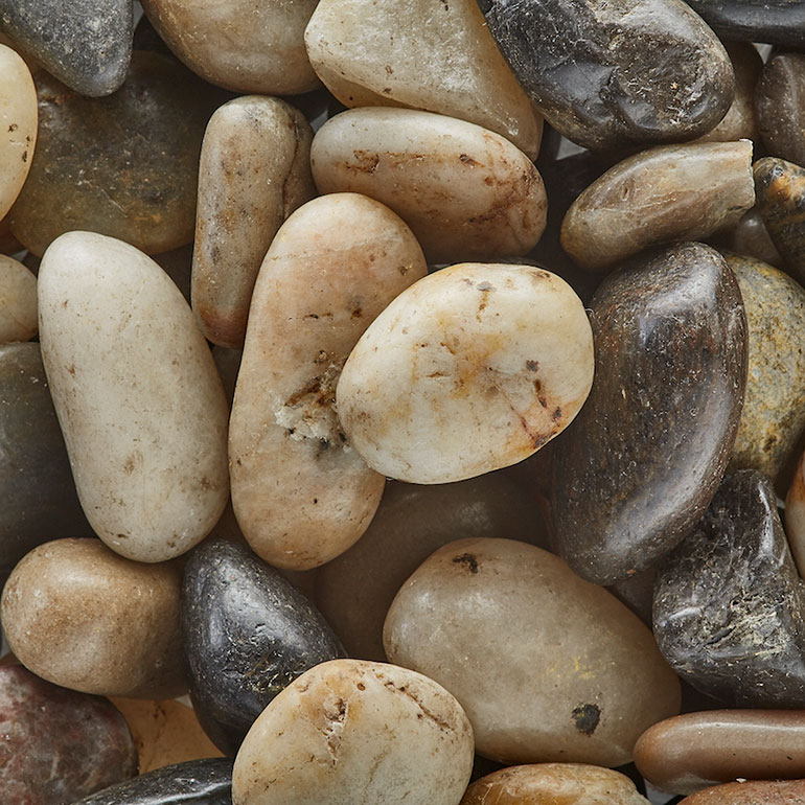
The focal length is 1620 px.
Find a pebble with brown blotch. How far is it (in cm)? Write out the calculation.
Pixel: (466, 372)
Edge pixels: (349, 437), (583, 309)
Size in the image = √((583 − 349)² + (437 − 309)²) = 267 px
True size ≈ 3.0 cm
Depth = focal length × true size / size in the image = 1620 × 3.0 / 267 = 18.2 cm
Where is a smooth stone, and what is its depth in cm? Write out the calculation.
Pixel: (304, 372)
Edge pixels: (279, 567), (345, 193)
Size in the image = √((345 − 279)² + (567 − 193)²) = 380 px
True size ≈ 4.6 cm
Depth = focal length × true size / size in the image = 1620 × 4.6 / 380 = 19.6 cm
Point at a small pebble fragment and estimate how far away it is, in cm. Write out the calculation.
Pixel: (652, 413)
Edge pixels: (602, 582), (699, 244)
Size in the image = √((699 − 602)² + (582 − 244)²) = 352 px
True size ≈ 4.2 cm
Depth = focal length × true size / size in the image = 1620 × 4.2 / 352 = 19.3 cm
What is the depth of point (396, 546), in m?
0.21
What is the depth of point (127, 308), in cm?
19.8
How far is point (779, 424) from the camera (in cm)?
20.2
